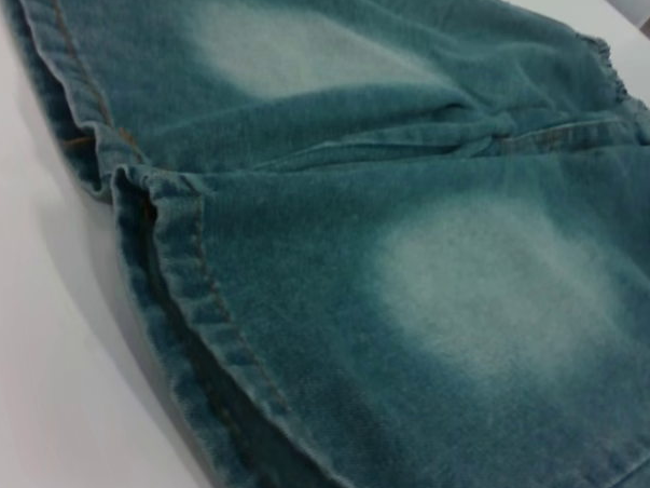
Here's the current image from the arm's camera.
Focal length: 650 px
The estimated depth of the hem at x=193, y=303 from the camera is 8.3 in.
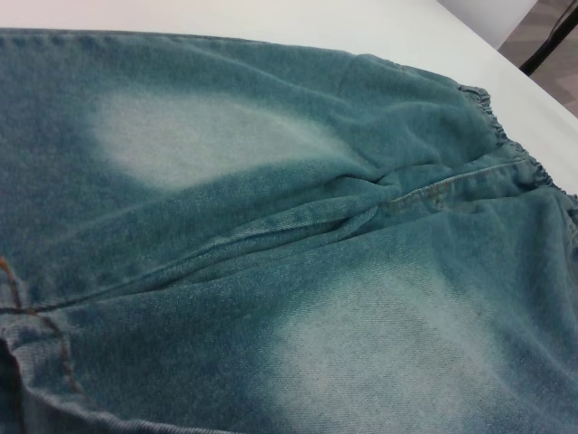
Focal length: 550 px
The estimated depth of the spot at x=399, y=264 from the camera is 12.0 in.
